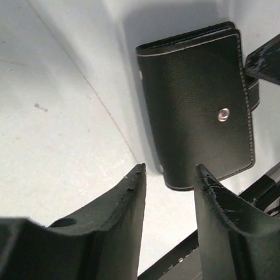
What distance separates the card holder at (x=196, y=110) from the camera (millimetres)? Just the number.
Answer: 177
What is the distance between the camera and point (x=13, y=73) (millimetres)? Just the number.
Answer: 148
Work out how far point (x=10, y=200) is from point (x=267, y=221). Answer in millimetres. Just the number.
Answer: 157
Depth comparison between point (x=156, y=60) and the silver snap at (x=224, y=114): which is farther?
Answer: silver snap at (x=224, y=114)
Range to point (x=66, y=128) (millimetres)? Just the number.
Answer: 172
Where along the depth axis is point (x=10, y=200), counting from the camera (millimetres)? Just the number.
Answer: 179
